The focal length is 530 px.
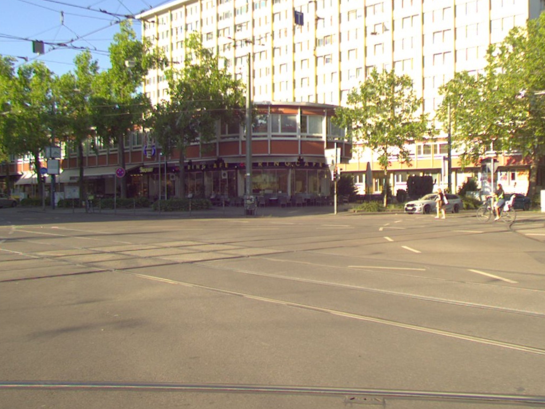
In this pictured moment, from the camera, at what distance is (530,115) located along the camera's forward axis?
47921 millimetres

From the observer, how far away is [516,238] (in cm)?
876

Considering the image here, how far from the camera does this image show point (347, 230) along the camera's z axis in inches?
394

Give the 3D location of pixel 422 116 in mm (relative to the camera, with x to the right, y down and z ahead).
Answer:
(10637, -6040, 37032)

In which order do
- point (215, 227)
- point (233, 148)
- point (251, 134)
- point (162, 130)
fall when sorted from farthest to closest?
point (233, 148) > point (162, 130) > point (251, 134) > point (215, 227)

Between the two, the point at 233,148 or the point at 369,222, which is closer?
the point at 369,222

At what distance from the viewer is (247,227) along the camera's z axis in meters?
10.4

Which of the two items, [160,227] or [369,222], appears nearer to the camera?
[160,227]

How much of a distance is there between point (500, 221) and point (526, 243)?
3941mm

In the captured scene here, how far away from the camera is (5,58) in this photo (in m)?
56.3

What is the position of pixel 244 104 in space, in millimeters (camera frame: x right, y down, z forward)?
(-2109, -7291, 40057)

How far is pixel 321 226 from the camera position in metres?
10.9

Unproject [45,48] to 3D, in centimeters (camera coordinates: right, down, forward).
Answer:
(-2423, -1626, 5795)

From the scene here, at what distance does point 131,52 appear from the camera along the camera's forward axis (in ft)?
147

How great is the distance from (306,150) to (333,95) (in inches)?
274

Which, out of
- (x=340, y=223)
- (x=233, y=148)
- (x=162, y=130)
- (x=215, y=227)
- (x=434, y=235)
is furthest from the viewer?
(x=233, y=148)

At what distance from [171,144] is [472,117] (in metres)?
26.8

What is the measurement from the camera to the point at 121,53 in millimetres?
44740

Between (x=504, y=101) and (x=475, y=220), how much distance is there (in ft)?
135

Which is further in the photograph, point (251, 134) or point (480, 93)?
point (480, 93)

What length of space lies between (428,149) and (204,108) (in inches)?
1476

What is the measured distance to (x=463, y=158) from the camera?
2593 inches

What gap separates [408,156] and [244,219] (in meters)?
62.1
